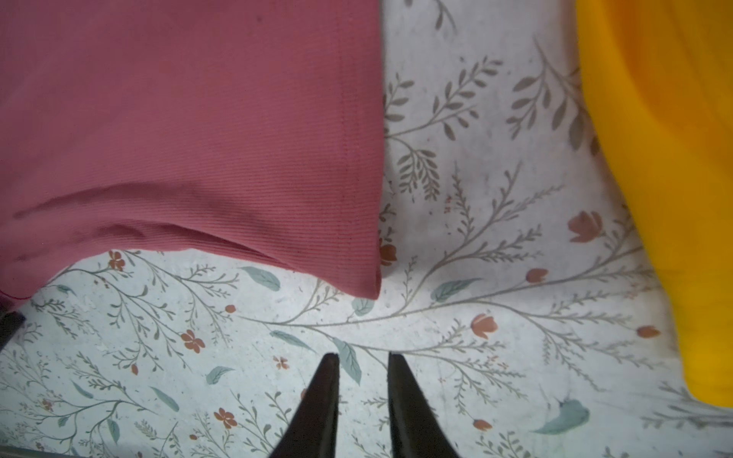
how far to the maroon cloth at <192, 120> from the fingertips
[a] 4.9 inches [b] 8.5 inches

a

How much reach is still needed along the approach axis to get level with the yellow cloth at <655, 46>?

0.9 inches

how much do we shift the wrist sideways to center the fingers on the yellow cloth at <655, 46>
[a] 3.2 inches left [b] 3.2 inches right

b

